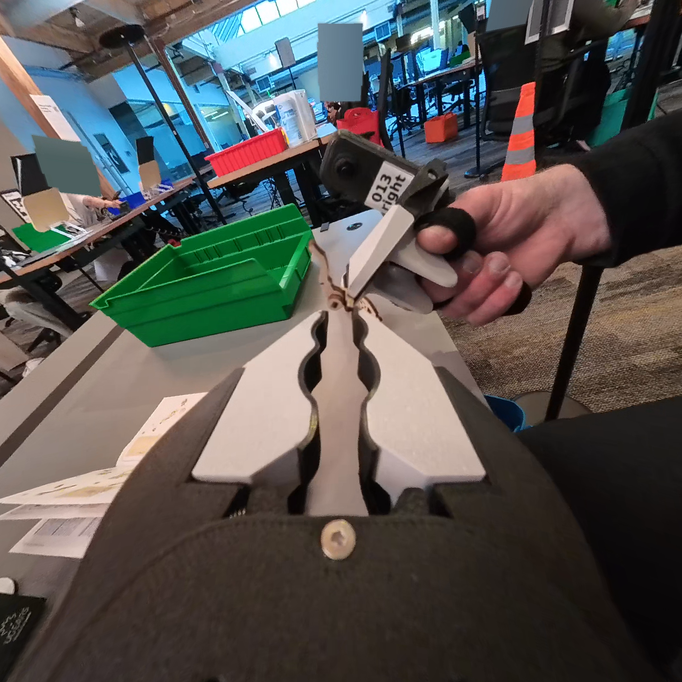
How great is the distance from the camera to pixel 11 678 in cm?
18.6

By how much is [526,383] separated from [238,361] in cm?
96.8

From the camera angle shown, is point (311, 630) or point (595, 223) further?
point (595, 223)

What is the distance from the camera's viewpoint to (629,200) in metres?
0.193

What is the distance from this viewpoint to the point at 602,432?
0.864 ft

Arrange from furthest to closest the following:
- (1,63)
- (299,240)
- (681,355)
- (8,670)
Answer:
(1,63) > (681,355) > (299,240) > (8,670)

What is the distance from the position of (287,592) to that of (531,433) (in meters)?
0.333

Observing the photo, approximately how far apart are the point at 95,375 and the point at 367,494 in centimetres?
50.3

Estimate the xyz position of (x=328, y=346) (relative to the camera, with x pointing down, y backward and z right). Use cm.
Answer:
(0.7, -33.8, -1.5)

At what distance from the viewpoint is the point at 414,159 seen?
12.197 ft

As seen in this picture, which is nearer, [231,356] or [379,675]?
[379,675]

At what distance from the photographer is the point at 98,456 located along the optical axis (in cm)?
32.0

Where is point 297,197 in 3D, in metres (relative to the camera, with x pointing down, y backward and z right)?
(-2.162, -4.306, -0.650)

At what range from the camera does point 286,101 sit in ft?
4.657

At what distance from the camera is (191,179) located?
353.5cm

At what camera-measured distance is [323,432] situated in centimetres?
25.1

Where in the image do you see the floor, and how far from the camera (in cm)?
[517, 350], 106.9 cm

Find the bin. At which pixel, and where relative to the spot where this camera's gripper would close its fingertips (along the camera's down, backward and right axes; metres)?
(206,280), offset (-0.062, -0.213, -0.172)

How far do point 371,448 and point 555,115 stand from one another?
2561 millimetres
